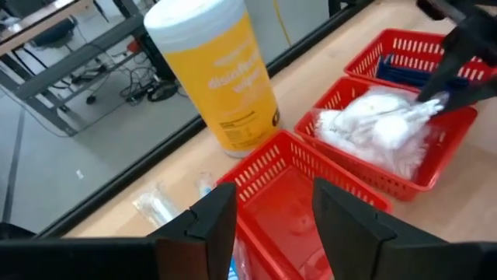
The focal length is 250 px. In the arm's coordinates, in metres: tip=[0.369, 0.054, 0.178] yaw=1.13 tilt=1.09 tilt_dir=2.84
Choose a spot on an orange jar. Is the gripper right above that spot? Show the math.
Orange jar: pixel (220, 76)
Spot straight below the gripper: below the image
Gap right in the image ≈ -0.056 m
Gap up in the image ≈ 0.171 m
Image right, in the arm's axes = (cos(yaw), sin(yaw)) = (cos(1.13), sin(1.13)) = (0.427, 0.904)
Image up, in the arm's axes = (-sin(yaw), cos(yaw)) = (-0.904, 0.427)
Move = gap right · image right + gap up · image up = -0.056 · (0.427, 0.904) + 0.171 · (-0.904, 0.427) = (-0.178, 0.022) m
Target = tip + move = (0.369, 0.054) + (-0.178, 0.022) = (0.191, 0.076) m
Length of the move = √((-0.178)² + 0.022²) = 0.179 m
Lined up (within 0.02 m)? 0.179 ≥ 0.02, so no
